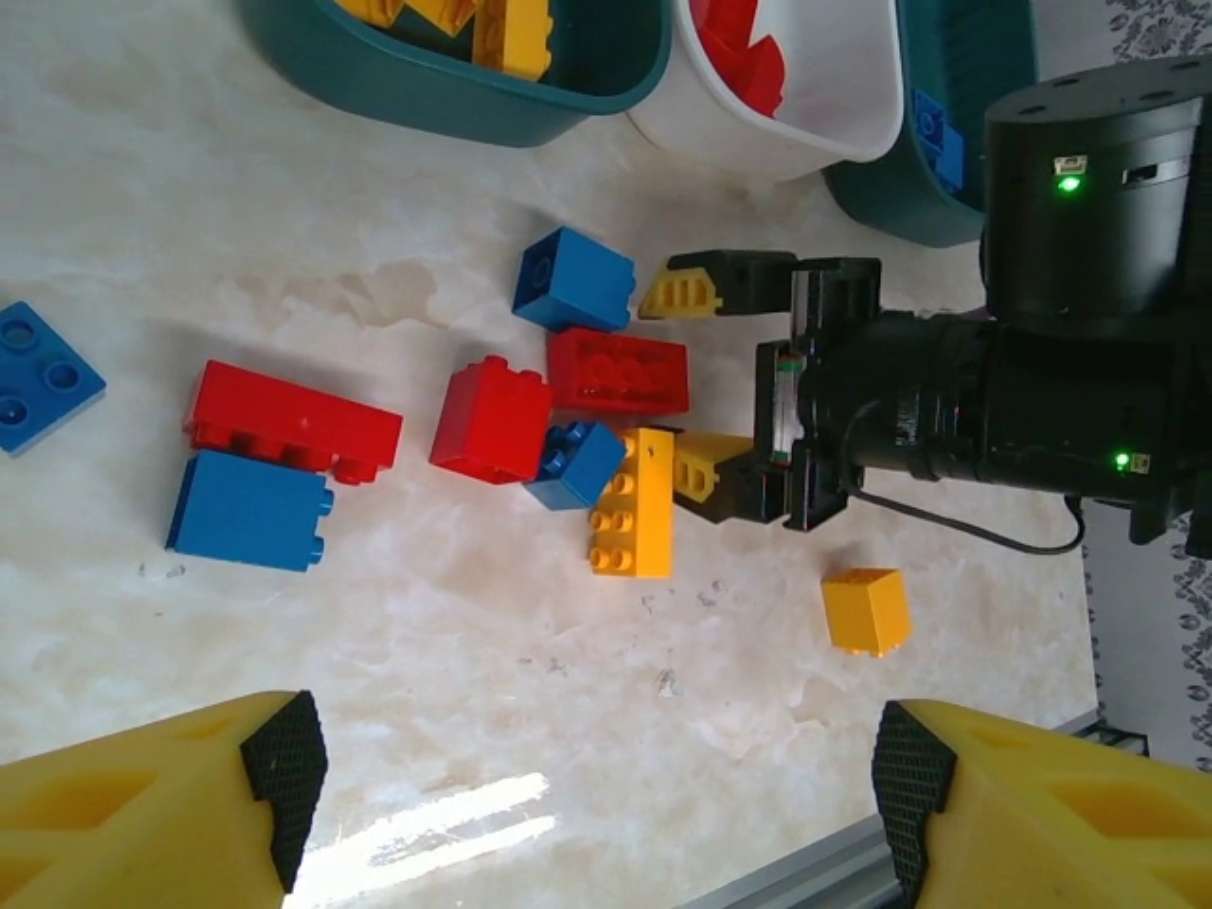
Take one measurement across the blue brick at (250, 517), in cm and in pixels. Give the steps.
True size ~ 3.1 cm
Edge pixels: (241, 561), (262, 463)
Size in the image = sqrt((262 - 241)**2 + (561 - 463)**2) = 100 px
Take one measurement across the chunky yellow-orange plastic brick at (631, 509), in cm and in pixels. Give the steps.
True size ~ 6.1 cm
Edge pixels: (630, 574), (633, 430)
Size in the image = sqrt((633 - 630)**2 + (574 - 430)**2) = 144 px
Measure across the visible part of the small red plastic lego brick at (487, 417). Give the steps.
True size ~ 4.1 cm
Edge pixels: (443, 406), (544, 432)
Size in the image = sqrt((544 - 443)**2 + (432 - 406)**2) = 104 px
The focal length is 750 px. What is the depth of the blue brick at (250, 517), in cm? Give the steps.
Depth = focal length * true size / size in the image = 750 * 3.1 / 100 = 23.2 cm
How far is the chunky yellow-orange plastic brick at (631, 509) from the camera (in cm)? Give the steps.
Depth = focal length * true size / size in the image = 750 * 6.1 / 144 = 31.8 cm
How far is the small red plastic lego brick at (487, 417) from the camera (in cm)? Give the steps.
Depth = focal length * true size / size in the image = 750 * 4.1 / 104 = 29.6 cm
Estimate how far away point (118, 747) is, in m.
0.074
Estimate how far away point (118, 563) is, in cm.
23.3
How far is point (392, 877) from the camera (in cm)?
27.2
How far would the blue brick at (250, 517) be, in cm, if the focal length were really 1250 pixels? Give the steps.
Depth = focal length * true size / size in the image = 1250 * 3.1 / 100 = 38.8 cm
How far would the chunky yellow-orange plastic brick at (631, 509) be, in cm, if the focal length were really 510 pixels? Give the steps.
Depth = focal length * true size / size in the image = 510 * 6.1 / 144 = 21.6 cm
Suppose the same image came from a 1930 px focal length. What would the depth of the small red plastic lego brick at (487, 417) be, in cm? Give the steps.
Depth = focal length * true size / size in the image = 1930 * 4.1 / 104 = 76.1 cm
